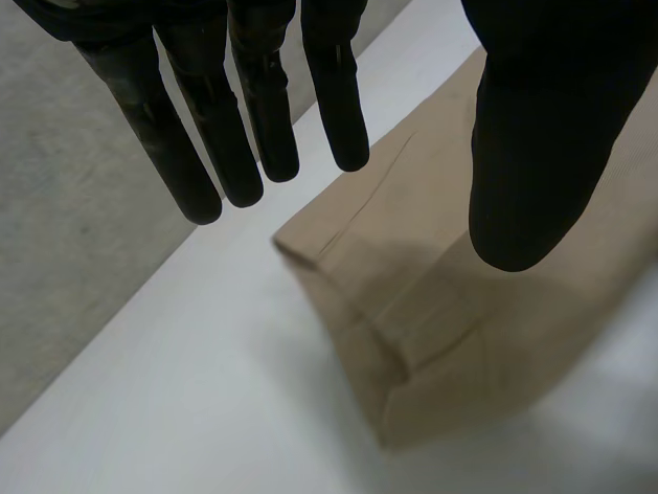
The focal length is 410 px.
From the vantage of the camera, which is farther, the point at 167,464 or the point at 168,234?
the point at 168,234

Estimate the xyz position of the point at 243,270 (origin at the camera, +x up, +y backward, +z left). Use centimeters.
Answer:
(-2.2, -38.4, 8.0)

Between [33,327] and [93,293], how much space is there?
7.4cm

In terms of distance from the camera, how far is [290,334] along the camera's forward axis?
0.913 ft

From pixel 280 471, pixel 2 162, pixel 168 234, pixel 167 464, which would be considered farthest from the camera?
pixel 168 234

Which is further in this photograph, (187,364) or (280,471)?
(187,364)

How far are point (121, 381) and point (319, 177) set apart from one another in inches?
10.97

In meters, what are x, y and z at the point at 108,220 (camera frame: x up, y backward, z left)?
(0.034, -0.523, 0.282)

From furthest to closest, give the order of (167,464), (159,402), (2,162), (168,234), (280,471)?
(168,234) > (2,162) > (159,402) > (167,464) > (280,471)

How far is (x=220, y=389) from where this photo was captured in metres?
0.274

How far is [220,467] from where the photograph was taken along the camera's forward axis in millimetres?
227

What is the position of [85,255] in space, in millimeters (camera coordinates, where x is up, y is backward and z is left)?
(-11, -514, 307)

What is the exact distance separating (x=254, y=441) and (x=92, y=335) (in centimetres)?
40.0

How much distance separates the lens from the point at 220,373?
0.940 ft

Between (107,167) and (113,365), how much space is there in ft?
0.827

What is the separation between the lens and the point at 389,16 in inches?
28.16

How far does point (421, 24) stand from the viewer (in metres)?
0.590

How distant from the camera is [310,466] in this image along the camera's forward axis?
0.658 ft

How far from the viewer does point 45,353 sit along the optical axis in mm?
504

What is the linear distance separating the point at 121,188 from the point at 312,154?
9.84 inches

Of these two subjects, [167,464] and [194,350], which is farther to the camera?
[194,350]

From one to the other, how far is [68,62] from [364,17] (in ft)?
1.496

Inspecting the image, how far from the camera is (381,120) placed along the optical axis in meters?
0.454
